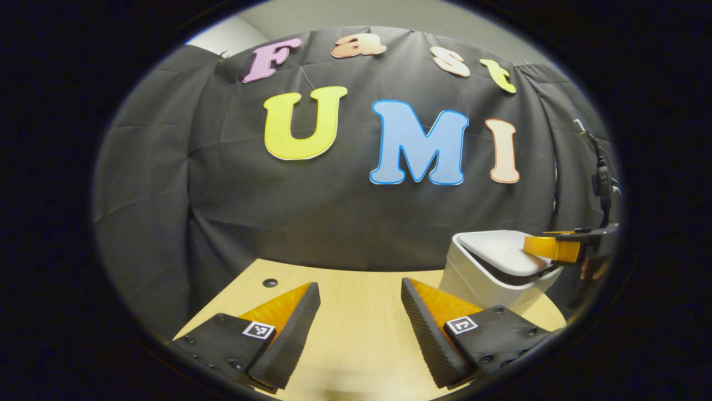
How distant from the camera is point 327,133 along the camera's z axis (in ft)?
1.87

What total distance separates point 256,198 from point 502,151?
1.04 m

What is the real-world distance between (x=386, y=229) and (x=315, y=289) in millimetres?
517

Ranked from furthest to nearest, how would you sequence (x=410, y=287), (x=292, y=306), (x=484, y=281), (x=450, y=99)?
(x=450, y=99), (x=484, y=281), (x=410, y=287), (x=292, y=306)

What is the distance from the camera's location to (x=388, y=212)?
61.5cm

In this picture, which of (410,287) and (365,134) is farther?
(365,134)

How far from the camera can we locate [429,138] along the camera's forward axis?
0.55m

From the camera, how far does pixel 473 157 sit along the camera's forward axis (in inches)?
21.86

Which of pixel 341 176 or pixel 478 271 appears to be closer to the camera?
pixel 478 271

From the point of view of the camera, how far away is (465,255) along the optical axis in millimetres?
263

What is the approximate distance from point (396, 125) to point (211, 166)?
813 mm

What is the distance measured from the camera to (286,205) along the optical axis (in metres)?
0.62

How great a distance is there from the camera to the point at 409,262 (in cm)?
65.5

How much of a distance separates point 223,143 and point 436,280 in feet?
3.61

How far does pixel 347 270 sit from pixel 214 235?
0.67 m

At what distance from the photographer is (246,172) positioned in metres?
0.60

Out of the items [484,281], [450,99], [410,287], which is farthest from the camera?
[450,99]

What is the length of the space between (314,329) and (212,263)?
74.0 centimetres

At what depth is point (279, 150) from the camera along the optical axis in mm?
583

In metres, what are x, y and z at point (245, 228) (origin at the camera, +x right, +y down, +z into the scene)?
(-0.473, 0.106, 0.655)

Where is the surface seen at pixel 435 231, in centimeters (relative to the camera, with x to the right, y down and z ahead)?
(30.7, 10.9, 62.3)

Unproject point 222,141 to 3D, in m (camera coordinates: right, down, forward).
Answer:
(-0.592, -0.331, 0.577)

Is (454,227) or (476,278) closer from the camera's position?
(476,278)
